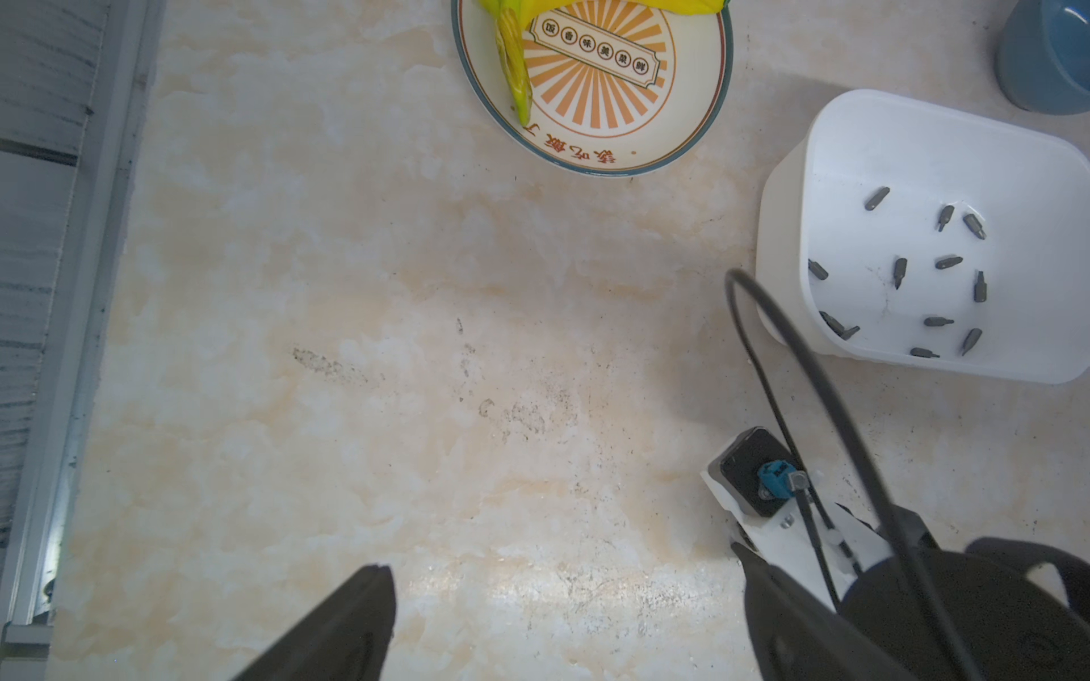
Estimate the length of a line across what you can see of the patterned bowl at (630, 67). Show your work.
Actual span ≈ 19.1 cm
Opposite edges: (473, 87), (726, 87)
Span in the image = 726 - 473 = 253 px
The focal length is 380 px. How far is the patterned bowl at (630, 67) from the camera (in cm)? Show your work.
Depth = focal length * actual span / span in the image = 380 * 19.1 / 253 = 28.7 cm
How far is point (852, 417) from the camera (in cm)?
30.5
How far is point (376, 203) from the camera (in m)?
0.257
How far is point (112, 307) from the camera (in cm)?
23.2
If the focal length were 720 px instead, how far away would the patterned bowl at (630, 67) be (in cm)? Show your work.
Depth = focal length * actual span / span in the image = 720 * 19.1 / 253 = 54.4 cm
